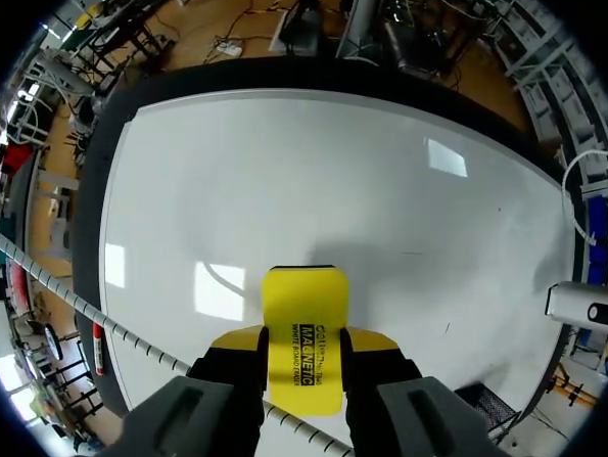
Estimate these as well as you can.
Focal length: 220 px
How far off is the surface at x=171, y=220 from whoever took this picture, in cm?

approximately 19.8 cm

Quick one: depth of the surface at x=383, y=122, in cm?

approximately 19.7 cm

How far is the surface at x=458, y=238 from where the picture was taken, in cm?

approximately 18.5 cm

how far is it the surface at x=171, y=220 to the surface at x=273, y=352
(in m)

approximately 0.174 m

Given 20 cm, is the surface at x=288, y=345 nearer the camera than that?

yes

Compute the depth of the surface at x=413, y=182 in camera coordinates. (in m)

approximately 0.191 m

